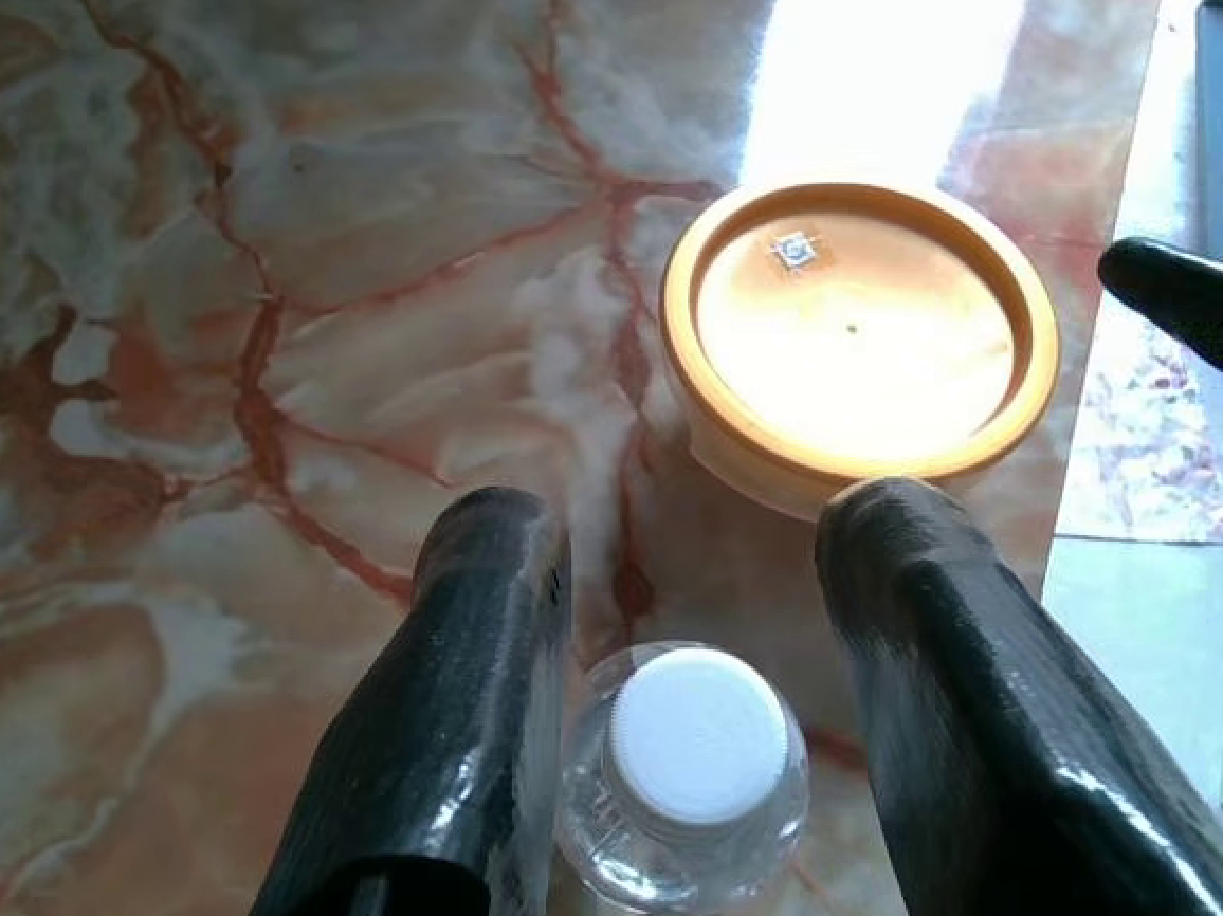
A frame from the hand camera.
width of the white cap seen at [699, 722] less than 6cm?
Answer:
yes
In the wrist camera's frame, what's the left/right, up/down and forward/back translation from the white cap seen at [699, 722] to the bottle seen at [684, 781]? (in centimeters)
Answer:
0.3 left, then 0.8 down, then 0.4 back
